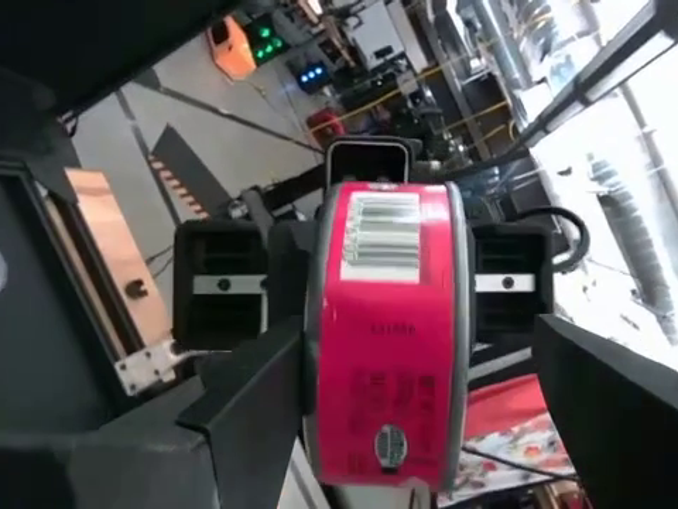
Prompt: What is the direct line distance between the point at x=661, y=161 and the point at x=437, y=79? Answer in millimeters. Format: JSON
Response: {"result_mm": 2206}

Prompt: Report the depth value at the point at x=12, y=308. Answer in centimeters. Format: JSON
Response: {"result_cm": 56}

